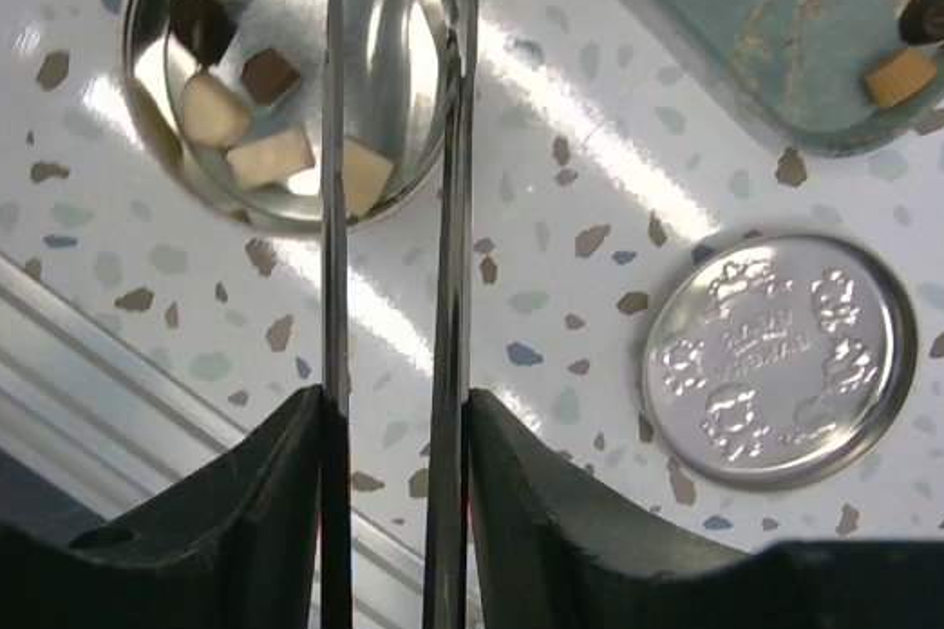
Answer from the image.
Is the round tin at (x=782, y=353) small enough across to fit a 6 centimeters opening? True or false?
=> false
If I'm looking through this camera, how far away is the round tin at (x=782, y=353)? Roughly is fine.
=> 36 centimeters
